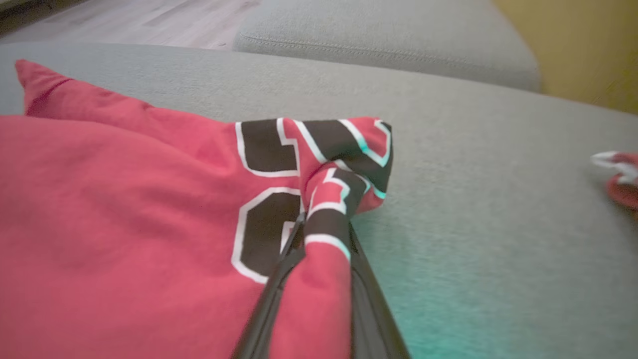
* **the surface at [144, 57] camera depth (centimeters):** 24.9
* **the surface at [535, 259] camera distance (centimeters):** 11.1
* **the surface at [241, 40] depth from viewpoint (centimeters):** 40.9
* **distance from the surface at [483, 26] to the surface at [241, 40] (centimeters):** 39.1
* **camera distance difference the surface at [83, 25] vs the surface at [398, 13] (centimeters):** 99.3
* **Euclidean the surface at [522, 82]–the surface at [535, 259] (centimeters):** 40.0
